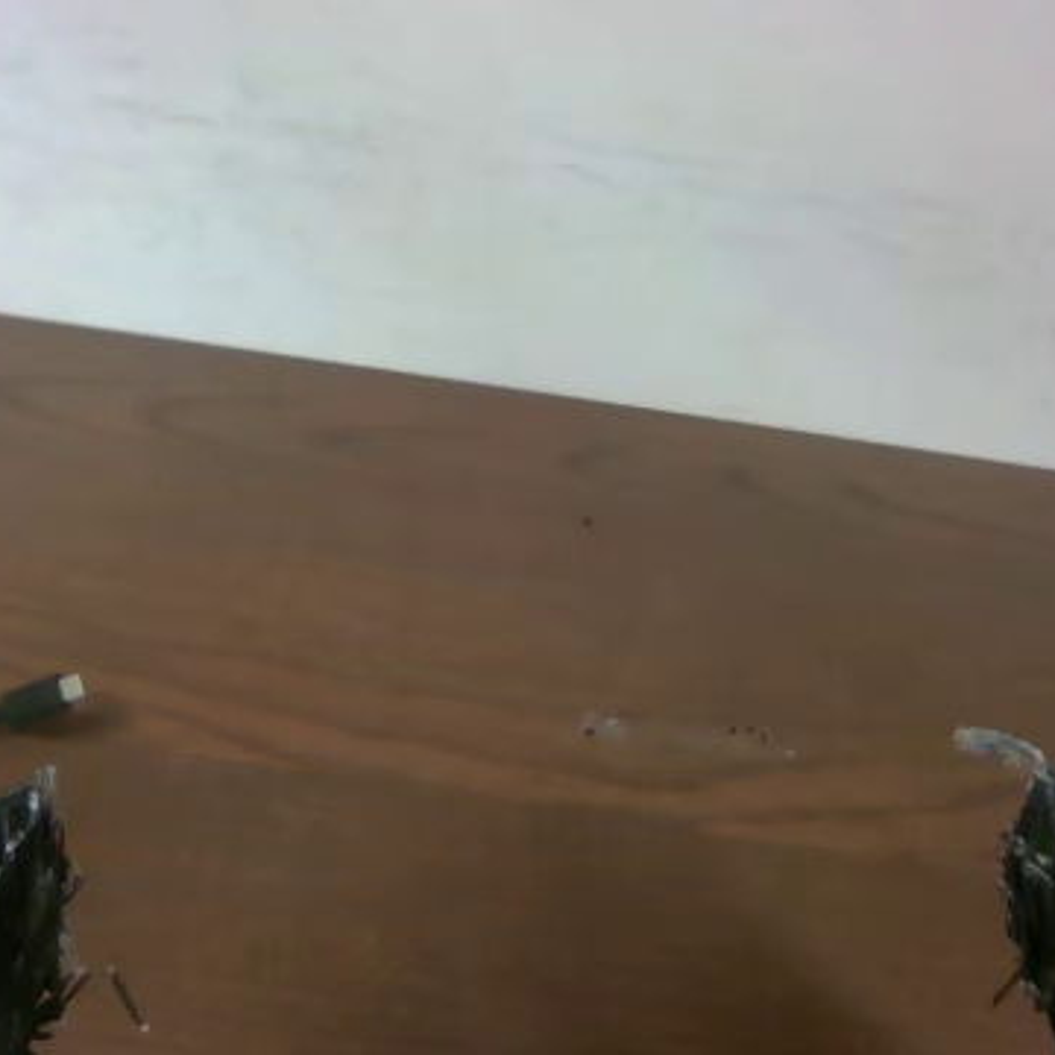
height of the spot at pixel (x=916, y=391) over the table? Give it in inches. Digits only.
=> 1.4
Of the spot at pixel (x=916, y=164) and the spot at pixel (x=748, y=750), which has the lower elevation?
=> spot at pixel (x=748, y=750)
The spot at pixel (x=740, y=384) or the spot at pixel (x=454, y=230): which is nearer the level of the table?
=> spot at pixel (x=740, y=384)
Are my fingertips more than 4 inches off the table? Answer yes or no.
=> Yes.
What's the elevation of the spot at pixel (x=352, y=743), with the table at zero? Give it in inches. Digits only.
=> 0.0
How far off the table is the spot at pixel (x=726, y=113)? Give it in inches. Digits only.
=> 7.1
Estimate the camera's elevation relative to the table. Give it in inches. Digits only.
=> 9.6
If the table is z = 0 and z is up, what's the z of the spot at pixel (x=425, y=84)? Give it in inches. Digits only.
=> 6.8
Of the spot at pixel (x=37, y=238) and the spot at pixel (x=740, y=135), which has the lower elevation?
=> spot at pixel (x=37, y=238)
